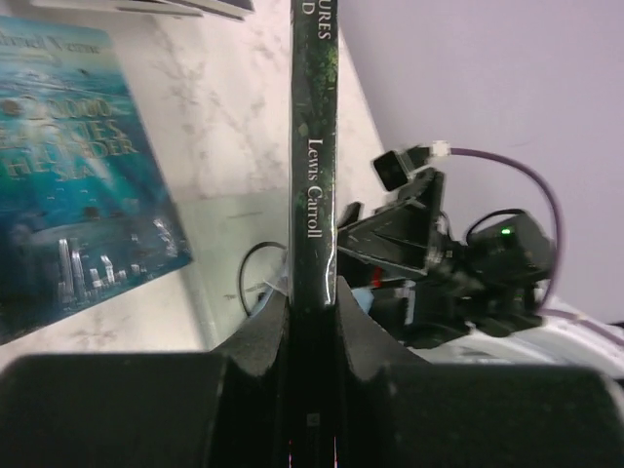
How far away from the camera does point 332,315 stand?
0.10 meters

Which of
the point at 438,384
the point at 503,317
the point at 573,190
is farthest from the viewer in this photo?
the point at 573,190

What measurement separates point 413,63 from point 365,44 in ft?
0.35

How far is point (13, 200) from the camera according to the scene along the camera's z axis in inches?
9.86

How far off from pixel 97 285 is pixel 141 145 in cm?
12.6

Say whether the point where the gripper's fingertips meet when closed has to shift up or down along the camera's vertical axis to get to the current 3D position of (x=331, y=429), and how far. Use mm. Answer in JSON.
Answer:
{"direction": "down", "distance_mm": 33}

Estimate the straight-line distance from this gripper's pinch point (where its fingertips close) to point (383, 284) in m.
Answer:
0.23

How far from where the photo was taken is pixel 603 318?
0.70m

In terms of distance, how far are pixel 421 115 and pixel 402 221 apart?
48.8 centimetres

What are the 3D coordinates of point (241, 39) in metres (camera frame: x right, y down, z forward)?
(-0.100, -0.258, 0.499)

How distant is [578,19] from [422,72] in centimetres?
24.2

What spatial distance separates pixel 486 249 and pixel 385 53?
51.9cm

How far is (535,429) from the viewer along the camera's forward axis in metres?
0.03

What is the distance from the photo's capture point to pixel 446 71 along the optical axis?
688 millimetres

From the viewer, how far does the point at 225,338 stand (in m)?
0.09

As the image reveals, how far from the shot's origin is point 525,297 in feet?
1.34

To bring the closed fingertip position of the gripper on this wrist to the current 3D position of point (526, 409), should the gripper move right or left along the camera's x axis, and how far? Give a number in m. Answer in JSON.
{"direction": "right", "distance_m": 0.019}

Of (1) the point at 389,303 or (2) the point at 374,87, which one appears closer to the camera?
(1) the point at 389,303

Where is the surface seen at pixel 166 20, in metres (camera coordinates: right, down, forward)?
(-0.164, -0.233, 0.409)

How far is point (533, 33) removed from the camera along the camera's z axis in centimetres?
60.3

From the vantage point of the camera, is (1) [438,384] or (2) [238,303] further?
(2) [238,303]

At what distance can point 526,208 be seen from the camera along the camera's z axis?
27.78 inches

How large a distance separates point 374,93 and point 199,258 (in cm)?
55.8

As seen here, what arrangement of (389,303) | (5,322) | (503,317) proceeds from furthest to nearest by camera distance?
(389,303), (503,317), (5,322)

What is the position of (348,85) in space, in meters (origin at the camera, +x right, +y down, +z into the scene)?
(0.058, -0.279, 0.705)

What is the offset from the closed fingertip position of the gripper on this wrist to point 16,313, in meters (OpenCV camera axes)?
(-0.189, 0.031, 0.090)
